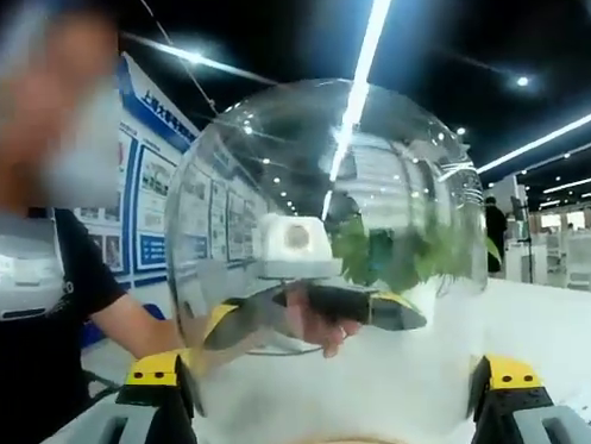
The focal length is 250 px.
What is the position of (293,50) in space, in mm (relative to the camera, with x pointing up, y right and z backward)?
(1750, -93, -2149)

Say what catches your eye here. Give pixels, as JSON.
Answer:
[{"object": "person", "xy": [14, 299]}, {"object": "dome", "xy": [324, 275]}]

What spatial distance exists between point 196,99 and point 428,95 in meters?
2.914

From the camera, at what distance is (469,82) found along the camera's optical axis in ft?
6.773

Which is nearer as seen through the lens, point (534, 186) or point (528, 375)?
point (528, 375)

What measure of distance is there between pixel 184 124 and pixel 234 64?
0.907 meters

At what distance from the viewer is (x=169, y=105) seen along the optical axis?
89.19 inches

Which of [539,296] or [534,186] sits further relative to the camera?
[534,186]

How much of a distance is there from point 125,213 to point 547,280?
529.5 centimetres

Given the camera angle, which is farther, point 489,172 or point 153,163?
point 489,172

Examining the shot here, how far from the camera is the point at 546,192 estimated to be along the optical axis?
3.122 metres

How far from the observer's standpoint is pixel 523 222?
2.549m

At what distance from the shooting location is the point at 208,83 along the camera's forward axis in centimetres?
256.8

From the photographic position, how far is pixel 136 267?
1.797 meters

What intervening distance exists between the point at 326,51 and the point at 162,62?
1692 millimetres

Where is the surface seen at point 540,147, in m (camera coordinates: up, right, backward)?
(1.329, 3.871, -2.474)

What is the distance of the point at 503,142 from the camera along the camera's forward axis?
2815 millimetres

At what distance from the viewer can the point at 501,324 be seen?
1.339ft
